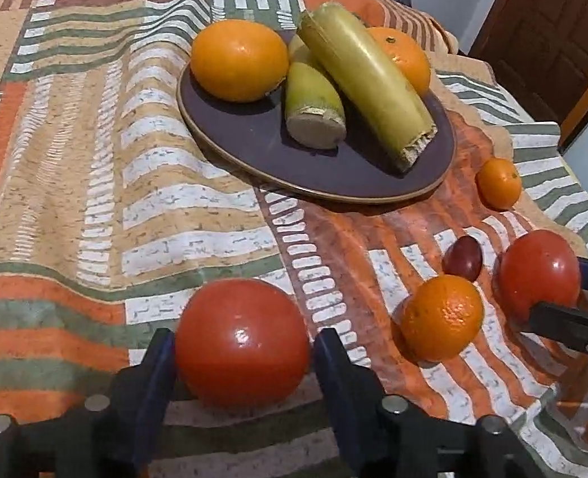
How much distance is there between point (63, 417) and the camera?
60 mm

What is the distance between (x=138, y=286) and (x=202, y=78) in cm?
13.1

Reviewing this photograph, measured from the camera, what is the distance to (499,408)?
123 mm

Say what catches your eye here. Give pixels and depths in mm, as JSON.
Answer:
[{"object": "plate", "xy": [247, 139], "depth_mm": 190}, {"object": "tomato", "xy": [242, 341], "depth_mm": 97}]

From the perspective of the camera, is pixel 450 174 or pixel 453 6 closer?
pixel 450 174

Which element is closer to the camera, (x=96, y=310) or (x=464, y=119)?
(x=96, y=310)

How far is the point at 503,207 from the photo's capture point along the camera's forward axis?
8.06 inches

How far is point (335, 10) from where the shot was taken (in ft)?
0.579

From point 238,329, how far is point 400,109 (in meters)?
0.148

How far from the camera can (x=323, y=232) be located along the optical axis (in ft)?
0.546

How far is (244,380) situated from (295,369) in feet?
0.055

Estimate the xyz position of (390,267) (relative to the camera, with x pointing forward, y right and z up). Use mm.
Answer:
(162, 47, -13)

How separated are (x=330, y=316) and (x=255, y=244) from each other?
0.152 feet

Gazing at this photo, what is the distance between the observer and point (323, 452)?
0.108 meters

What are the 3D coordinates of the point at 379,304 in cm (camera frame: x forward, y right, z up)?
(15.1, 3.9, -2.9)

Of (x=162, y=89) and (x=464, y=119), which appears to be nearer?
(x=162, y=89)

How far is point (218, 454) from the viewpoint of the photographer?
9.8cm

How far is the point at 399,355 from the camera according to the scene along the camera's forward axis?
0.138 m
